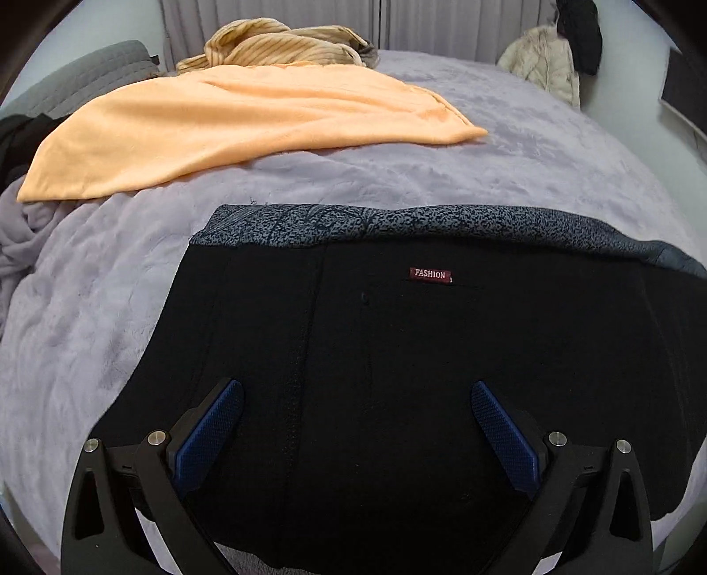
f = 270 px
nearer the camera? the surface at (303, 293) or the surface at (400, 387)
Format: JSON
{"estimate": "surface at (400, 387)"}
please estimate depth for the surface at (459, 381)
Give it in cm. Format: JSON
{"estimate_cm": 10.9}
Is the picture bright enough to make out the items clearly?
Yes, it is clearly lit
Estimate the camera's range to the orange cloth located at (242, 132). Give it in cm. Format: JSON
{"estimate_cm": 24.5}
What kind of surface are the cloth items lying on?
A bed with a pale greyish-purple cover
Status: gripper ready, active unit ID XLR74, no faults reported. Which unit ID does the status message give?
XLR74
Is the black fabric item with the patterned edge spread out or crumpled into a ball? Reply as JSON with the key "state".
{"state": "spread out"}
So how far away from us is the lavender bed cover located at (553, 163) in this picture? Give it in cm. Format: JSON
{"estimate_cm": 24.0}
